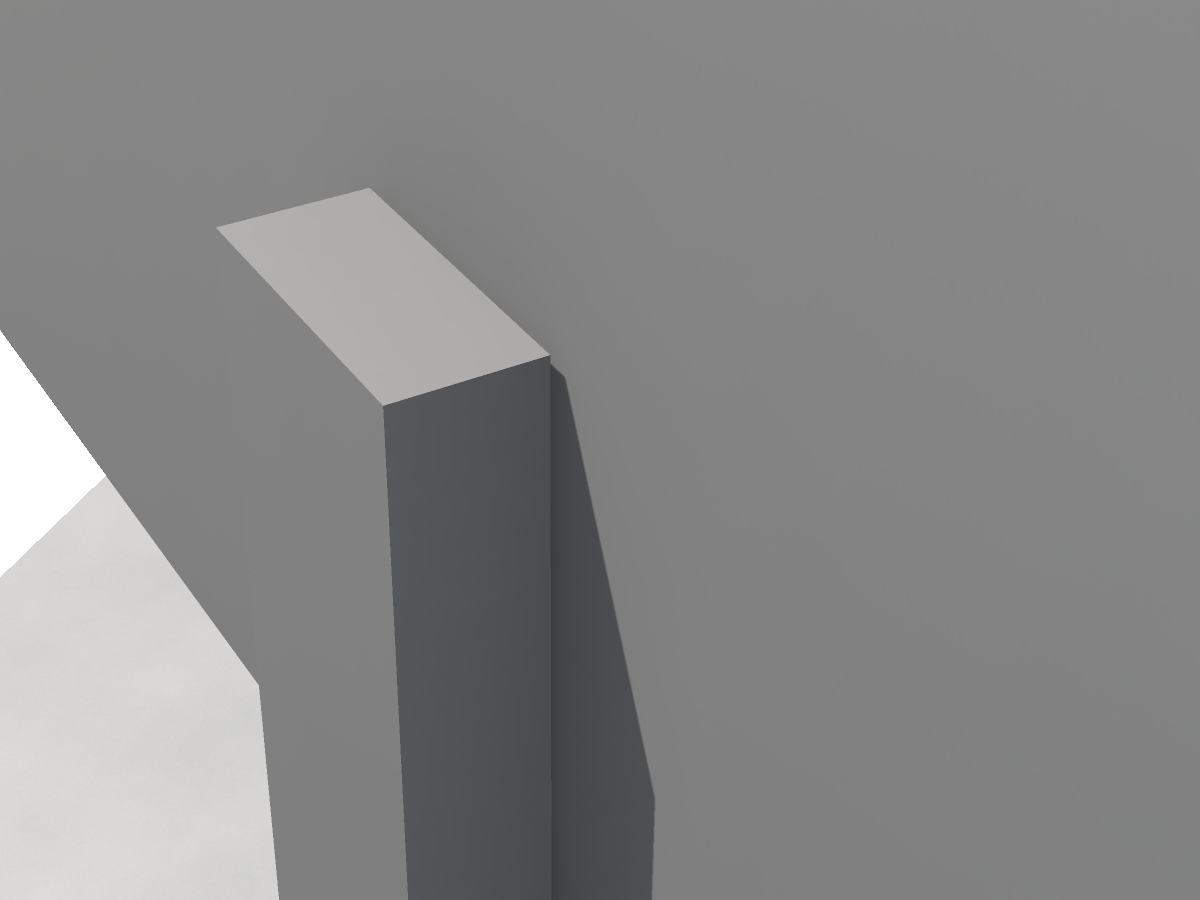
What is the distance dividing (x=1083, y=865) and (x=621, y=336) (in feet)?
0.306

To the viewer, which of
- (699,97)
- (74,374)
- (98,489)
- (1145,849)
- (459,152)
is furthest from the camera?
(98,489)

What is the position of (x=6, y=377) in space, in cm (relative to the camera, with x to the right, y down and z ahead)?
(-58.3, -7.1, 229.1)

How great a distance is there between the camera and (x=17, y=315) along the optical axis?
58.2cm

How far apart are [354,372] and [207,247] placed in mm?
134

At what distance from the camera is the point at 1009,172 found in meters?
0.218

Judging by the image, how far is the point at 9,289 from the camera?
581 millimetres

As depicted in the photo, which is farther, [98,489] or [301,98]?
[98,489]

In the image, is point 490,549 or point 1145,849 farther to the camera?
point 490,549

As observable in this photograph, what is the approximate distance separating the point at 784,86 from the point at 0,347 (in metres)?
2.181

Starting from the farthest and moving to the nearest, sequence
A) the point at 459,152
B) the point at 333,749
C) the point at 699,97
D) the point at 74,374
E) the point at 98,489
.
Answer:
the point at 98,489 > the point at 74,374 > the point at 333,749 > the point at 459,152 > the point at 699,97

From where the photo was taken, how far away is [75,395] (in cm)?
55.4

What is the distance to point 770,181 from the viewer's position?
255 millimetres

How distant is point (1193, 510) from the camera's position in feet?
0.684

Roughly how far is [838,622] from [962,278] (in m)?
0.055

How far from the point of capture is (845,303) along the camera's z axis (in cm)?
24.9

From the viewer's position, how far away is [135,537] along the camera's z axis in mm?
748

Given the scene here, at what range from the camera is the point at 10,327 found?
592mm

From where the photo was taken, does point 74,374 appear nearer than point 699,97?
No

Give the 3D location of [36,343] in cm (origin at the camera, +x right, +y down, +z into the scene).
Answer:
(-13.9, -2.6, 57.3)

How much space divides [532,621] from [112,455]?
22.8cm

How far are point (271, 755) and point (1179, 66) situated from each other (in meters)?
0.242

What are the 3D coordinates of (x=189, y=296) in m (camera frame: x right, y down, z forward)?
(-0.080, -0.030, 0.452)
